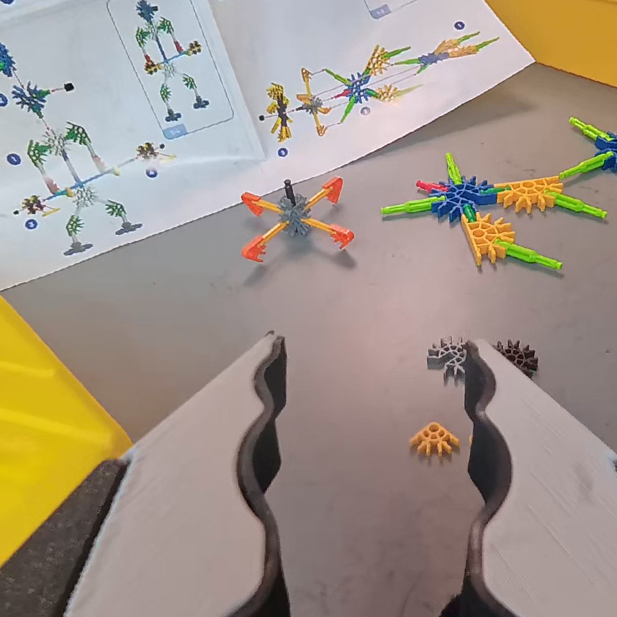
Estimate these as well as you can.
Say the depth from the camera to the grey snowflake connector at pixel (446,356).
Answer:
24.2 cm.
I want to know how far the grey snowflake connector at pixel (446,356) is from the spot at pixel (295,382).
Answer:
6.9 cm.
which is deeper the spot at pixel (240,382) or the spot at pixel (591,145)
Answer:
The spot at pixel (591,145).
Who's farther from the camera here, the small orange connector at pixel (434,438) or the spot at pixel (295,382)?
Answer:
The spot at pixel (295,382).
